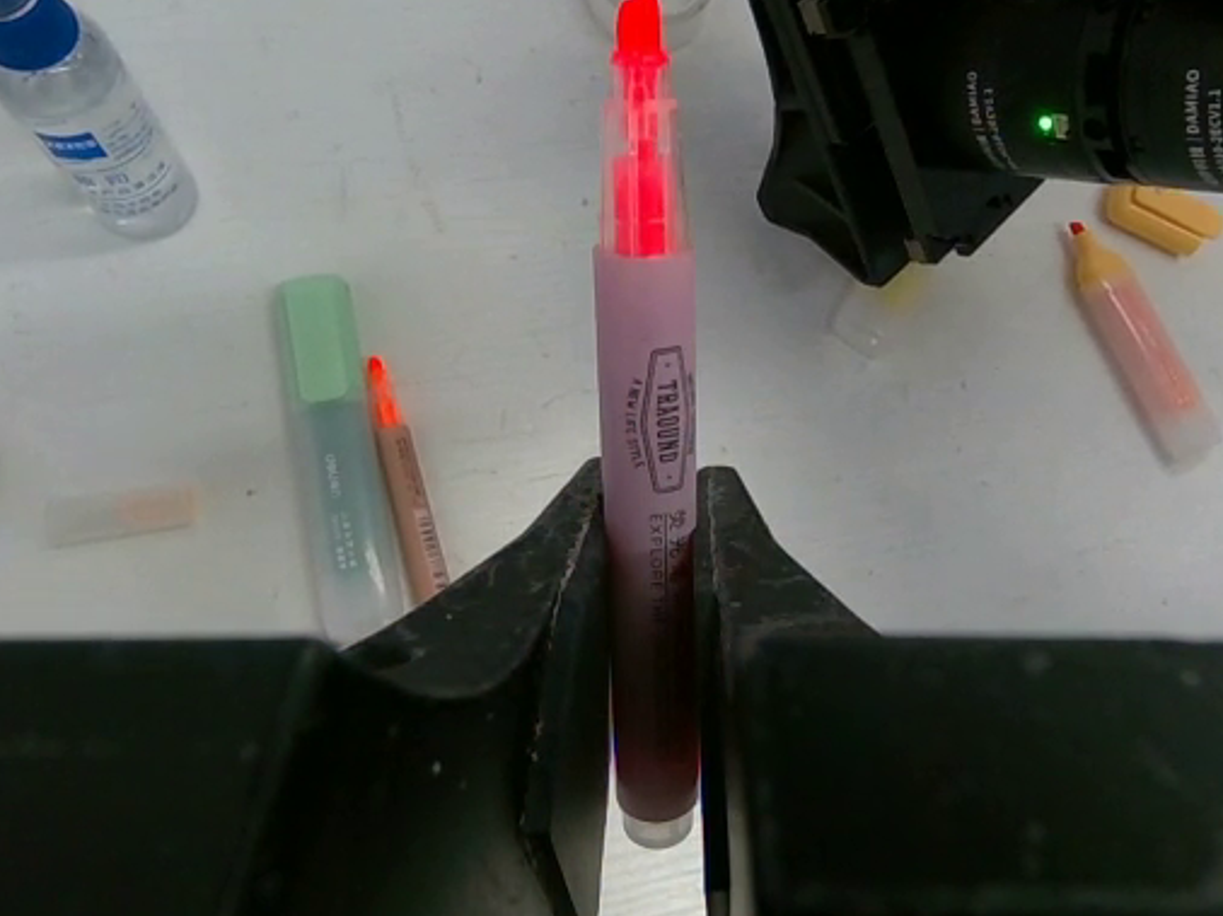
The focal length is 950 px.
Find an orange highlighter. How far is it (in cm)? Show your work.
Position in the image: (1127, 322)
Endpoints: (1074, 222), (1200, 459)
Apparent size = √((1200 − 1074)² + (459 − 222)²) = 268 px
Physical size ≈ 10.6 cm
Distance from the camera = focal length × physical size / apparent size = 950 × 10.6 / 268 = 37.6 cm
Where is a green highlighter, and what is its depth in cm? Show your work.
Position in the image: (358, 581)
Endpoints: (298, 465), (372, 452)
Apparent size = √((372 − 298)² + (465 − 452)²) = 75 px
Physical size ≈ 2.4 cm
Distance from the camera = focal length × physical size / apparent size = 950 × 2.4 / 75 = 30.4 cm
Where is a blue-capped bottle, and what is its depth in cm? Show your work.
Position in the image: (51, 66)
Endpoints: (3, 102), (95, 24)
Apparent size = √((95 − 3)² + (102 − 24)²) = 121 px
Physical size ≈ 3.0 cm
Distance from the camera = focal length × physical size / apparent size = 950 × 3.0 / 121 = 23.6 cm
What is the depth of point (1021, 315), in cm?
37.8
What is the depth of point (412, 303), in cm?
32.7
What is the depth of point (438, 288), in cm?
33.1
